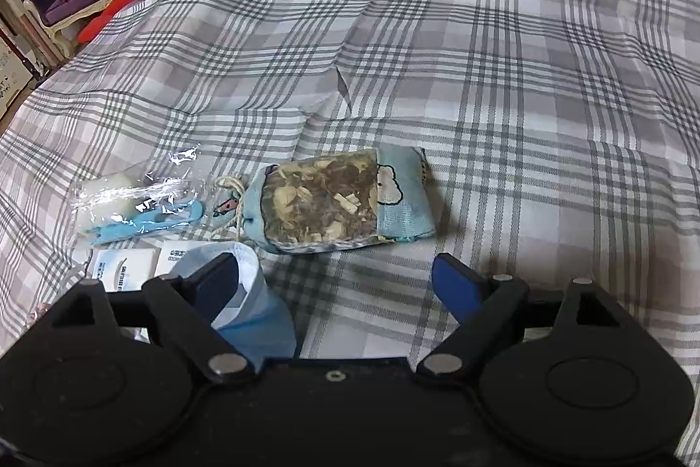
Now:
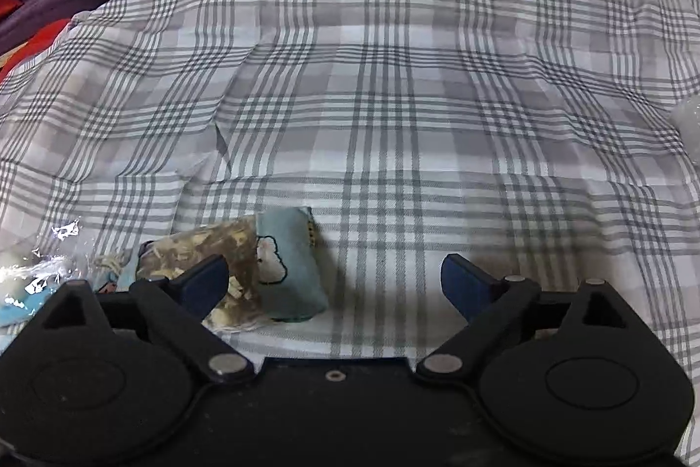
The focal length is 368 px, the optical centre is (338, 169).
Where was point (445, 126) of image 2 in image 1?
[548, 91]
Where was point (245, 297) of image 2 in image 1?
[359, 216]
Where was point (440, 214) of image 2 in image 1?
[537, 169]
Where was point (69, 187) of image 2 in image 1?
[185, 118]
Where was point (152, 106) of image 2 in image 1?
[271, 48]
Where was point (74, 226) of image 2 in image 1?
[191, 152]
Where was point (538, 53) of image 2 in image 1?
[636, 33]
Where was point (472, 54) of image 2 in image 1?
[576, 26]
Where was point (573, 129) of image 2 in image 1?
[663, 111]
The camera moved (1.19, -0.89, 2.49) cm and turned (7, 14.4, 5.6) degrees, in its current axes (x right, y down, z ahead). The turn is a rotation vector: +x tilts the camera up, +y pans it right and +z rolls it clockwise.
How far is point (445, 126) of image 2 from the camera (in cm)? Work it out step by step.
In image 1: (548, 91)
Lens distortion: too large to triangulate
Depth ≈ 25.4 cm
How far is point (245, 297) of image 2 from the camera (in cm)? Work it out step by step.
In image 1: (359, 216)
Lens distortion: too large to triangulate
Depth ≈ 15.5 cm
